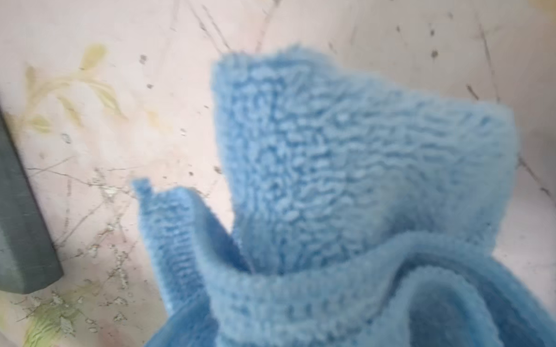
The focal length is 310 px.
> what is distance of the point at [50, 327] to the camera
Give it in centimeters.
36.6 cm
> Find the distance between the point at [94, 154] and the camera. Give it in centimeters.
24.1 cm
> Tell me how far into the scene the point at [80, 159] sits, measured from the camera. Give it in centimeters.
25.2 cm
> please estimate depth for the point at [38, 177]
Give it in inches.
11.4 in
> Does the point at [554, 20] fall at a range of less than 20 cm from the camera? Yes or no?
yes
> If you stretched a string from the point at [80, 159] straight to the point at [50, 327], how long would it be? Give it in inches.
9.1 in
